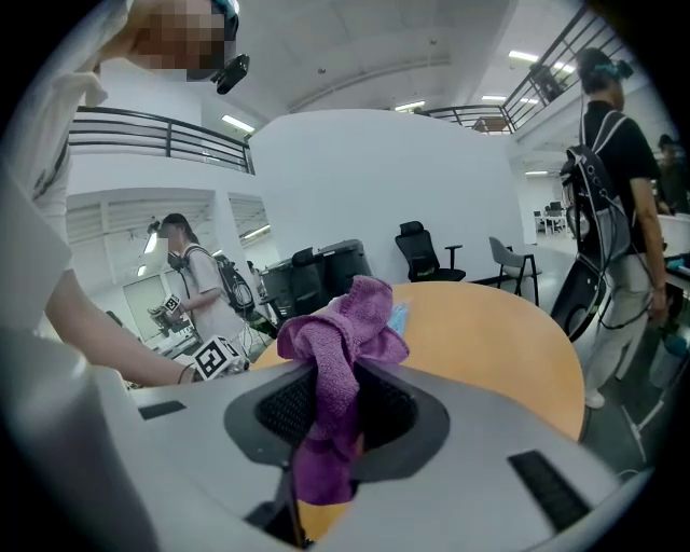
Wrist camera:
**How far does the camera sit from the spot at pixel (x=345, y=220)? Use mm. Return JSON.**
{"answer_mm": 2280}

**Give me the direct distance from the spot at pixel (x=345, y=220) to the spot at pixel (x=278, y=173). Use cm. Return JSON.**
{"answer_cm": 146.5}

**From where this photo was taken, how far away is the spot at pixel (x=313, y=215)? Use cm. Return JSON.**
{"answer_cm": 240.1}

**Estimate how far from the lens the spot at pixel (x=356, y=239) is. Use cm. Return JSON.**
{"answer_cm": 200.7}

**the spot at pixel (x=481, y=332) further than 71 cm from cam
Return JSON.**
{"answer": false}

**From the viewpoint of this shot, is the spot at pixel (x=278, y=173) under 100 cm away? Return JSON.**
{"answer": false}

